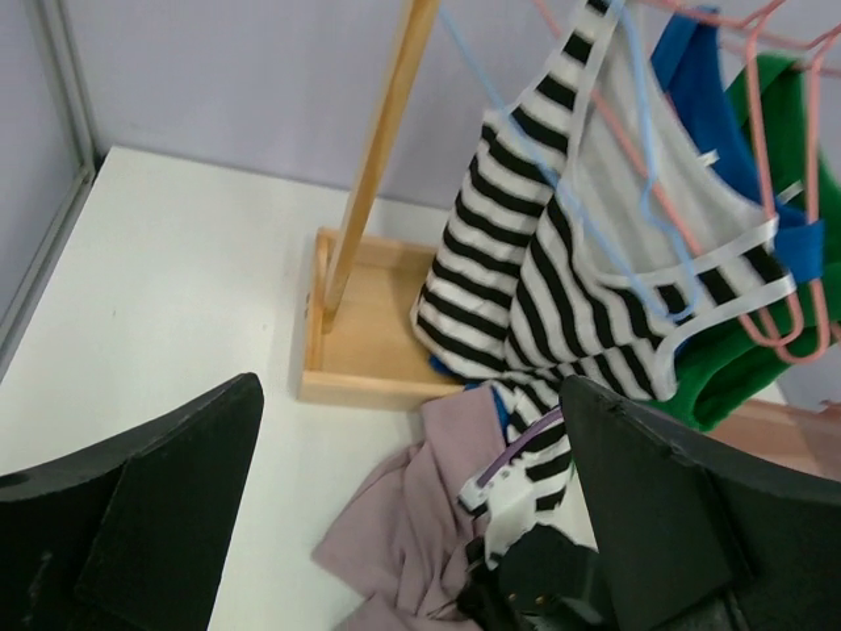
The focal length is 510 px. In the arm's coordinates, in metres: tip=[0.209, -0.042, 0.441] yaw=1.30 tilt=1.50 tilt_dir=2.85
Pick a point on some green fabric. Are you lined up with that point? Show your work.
Green fabric: at (723, 368)
Where the gripper would land if lowered vertically: (282, 598)
Gap right in the picture ≈ 0.352 m
Gap up in the picture ≈ 0.172 m
Picture right, in the arm's axes = (cos(yaw), sin(yaw)) = (cos(1.30), sin(1.30)) = (0.267, 0.964)
Picture up, in the arm's axes = (-sin(yaw), cos(yaw)) = (-0.964, 0.267)
Move = gap right · picture right + gap up · picture up = 0.352 · (0.267, 0.964) + 0.172 · (-0.964, 0.267) = (-0.072, 0.385) m
New position = tip + move = (0.209, -0.042) + (-0.072, 0.385) = (0.137, 0.343) m
Distance to move = √((-0.072)² + 0.385²) = 0.392 m
Lined up (within 0.02 m)? 0.392 ≥ 0.02, so no
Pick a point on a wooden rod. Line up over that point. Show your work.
Wooden rod: at (410, 25)
Where the gripper would land if lowered vertically: (282, 598)
Gap right in the picture ≈ -0.001 m
Gap up in the picture ≈ 0.272 m
Picture right, in the arm's axes = (cos(yaw), sin(yaw)) = (cos(1.30), sin(1.30)) = (0.267, 0.964)
Picture up, in the arm's axes = (-sin(yaw), cos(yaw)) = (-0.964, 0.267)
Move = gap right · picture right + gap up · picture up = -0.001 · (0.267, 0.964) + 0.272 · (-0.964, 0.267) = (-0.262, 0.072) m
New position = tip + move = (0.209, -0.042) + (-0.262, 0.072) = (-0.053, 0.030) m
Distance to move = √((-0.262)² + 0.072²) = 0.272 m
Already lined up (within 0.02 m)? 0.272 ≥ 0.02, so no
